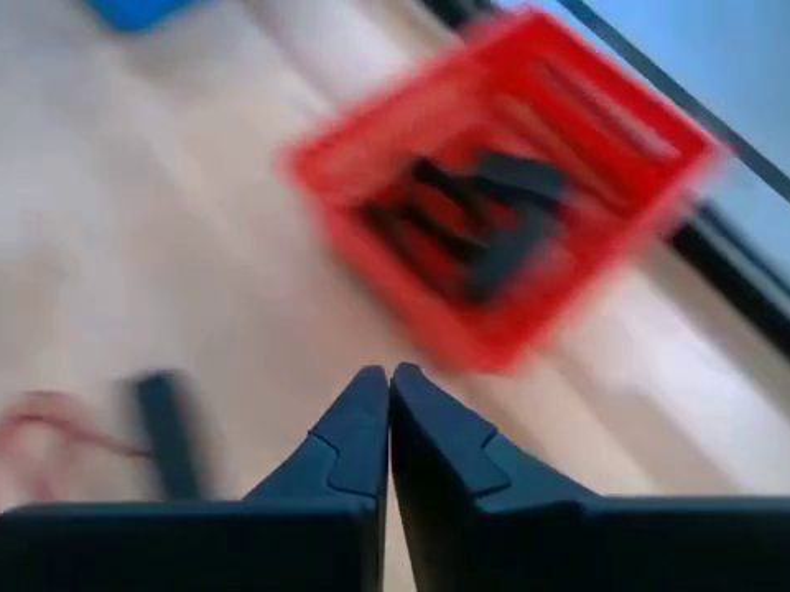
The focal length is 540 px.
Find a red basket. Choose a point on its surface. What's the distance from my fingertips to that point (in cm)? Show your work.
Where the fingertips would meet: at (394, 387), depth ≈ 10.9 cm
Red basket: at (524, 96), depth ≈ 27.3 cm
Ahead = object depth - fingertip depth = 27.3 - 10.9 = 16.4 cm
Right of the fingertips ≈ 8.3 cm
Down from the fingertips ≈ -12.1 cm
Total distance = sqrt(ahead^2 + right^2 + down^2) = sqrt(16.4^2 + 8.3^2 + (-12.1)^2) = 22.0 cm
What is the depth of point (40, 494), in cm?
19.5
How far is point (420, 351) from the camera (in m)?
0.23
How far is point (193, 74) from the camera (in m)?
0.28
